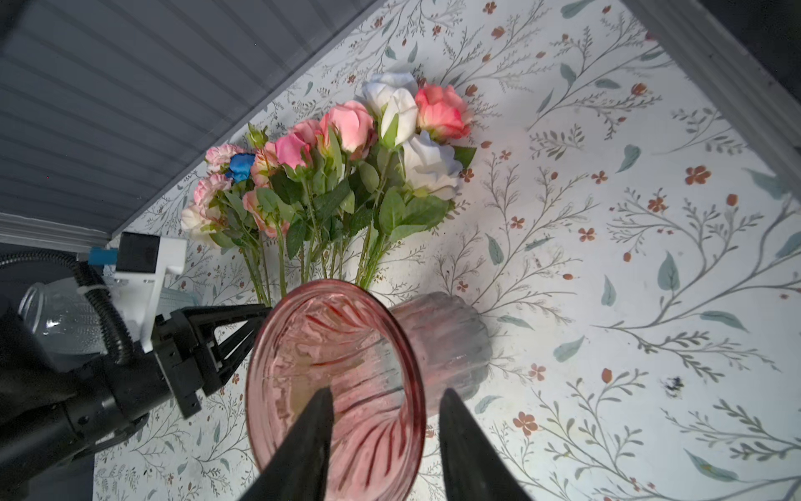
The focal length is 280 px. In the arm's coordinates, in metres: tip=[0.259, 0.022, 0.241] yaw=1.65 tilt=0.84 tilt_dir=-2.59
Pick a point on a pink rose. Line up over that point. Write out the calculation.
Pink rose: pixel (443, 117)
Where the gripper would land: (402, 393)
Error right in the image ≈ -0.014 m (as if seen from straight overhead; perspective puts the point's pixel right of the landing spot)
Error up in the image ≈ 0.231 m
Image right, in the arm's axes = (cos(yaw), sin(yaw)) = (cos(1.65), sin(1.65)) = (-0.079, 0.997)
Image up, in the arm's axes = (-sin(yaw), cos(yaw)) = (-0.997, -0.079)
Move = error right × image right + error up × image up = -0.014 × (-0.079, 0.997) + 0.231 × (-0.997, -0.079) = (-0.229, -0.032) m
Goal = tip + move = (0.259, 0.022) + (-0.229, -0.032) = (0.030, -0.010) m
Length of the move = √((-0.229)² + (-0.032)²) = 0.231 m
Lined up already (within 0.02 m)? 0.231 ≥ 0.02, so no
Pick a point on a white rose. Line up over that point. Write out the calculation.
White rose: pixel (432, 169)
Where the gripper would land: (402, 393)
Error right in the image ≈ -0.029 m (as if seen from straight overhead; perspective puts the point's pixel right of the landing spot)
Error up in the image ≈ 0.175 m
Image right, in the arm's axes = (cos(yaw), sin(yaw)) = (cos(1.65), sin(1.65)) = (-0.079, 0.997)
Image up, in the arm's axes = (-sin(yaw), cos(yaw)) = (-0.997, -0.079)
Move = error right × image right + error up × image up = -0.029 × (-0.079, 0.997) + 0.175 × (-0.997, -0.079) = (-0.172, -0.043) m
Goal = tip + move = (0.259, 0.022) + (-0.172, -0.043) = (0.087, -0.021) m
Length of the move = √((-0.172)² + (-0.043)²) = 0.177 m
Lined up already (within 0.02 m)? 0.177 ≥ 0.02, so no
